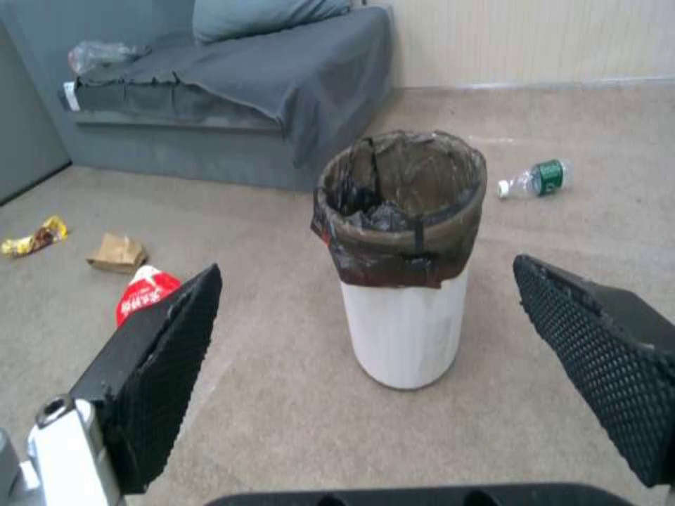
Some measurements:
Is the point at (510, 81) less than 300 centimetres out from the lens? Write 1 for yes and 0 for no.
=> 1
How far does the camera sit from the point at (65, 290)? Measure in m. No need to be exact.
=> 0.97
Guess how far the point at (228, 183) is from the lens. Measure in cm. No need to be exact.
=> 129
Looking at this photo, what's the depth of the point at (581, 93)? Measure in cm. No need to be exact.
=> 131
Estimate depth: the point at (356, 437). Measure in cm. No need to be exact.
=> 55
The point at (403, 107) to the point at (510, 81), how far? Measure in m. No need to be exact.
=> 0.47
